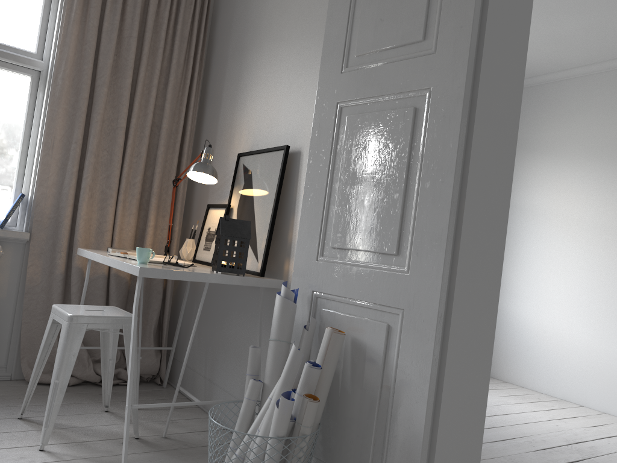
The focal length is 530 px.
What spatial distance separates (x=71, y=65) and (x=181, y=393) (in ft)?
6.49

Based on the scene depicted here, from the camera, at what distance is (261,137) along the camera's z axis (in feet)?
9.13

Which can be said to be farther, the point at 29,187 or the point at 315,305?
the point at 29,187

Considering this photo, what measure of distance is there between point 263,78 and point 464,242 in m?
1.64

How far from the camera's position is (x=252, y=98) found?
293 centimetres

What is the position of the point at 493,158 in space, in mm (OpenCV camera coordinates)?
(593, -227, 1714)

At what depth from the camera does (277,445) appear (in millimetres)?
1610

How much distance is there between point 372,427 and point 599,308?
10.7ft

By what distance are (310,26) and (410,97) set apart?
97 cm

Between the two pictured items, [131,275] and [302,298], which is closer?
[302,298]

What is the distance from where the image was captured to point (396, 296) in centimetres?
172

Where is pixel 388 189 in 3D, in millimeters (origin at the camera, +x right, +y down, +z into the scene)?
(269, -135, 1798)

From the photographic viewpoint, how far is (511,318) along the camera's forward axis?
15.9ft

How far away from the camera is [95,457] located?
2117 millimetres

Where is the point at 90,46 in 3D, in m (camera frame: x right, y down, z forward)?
(-1.24, -1.04, 3.03)

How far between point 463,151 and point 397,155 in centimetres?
22

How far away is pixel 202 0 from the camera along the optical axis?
11.4ft

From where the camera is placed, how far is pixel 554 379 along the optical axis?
4.44 m

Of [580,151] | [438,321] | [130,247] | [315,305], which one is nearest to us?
[438,321]

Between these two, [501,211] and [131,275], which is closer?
[501,211]

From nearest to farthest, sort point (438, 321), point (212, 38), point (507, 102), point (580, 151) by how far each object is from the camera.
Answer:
point (438, 321), point (507, 102), point (212, 38), point (580, 151)

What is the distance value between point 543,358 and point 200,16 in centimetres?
382

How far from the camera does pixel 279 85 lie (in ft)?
8.86
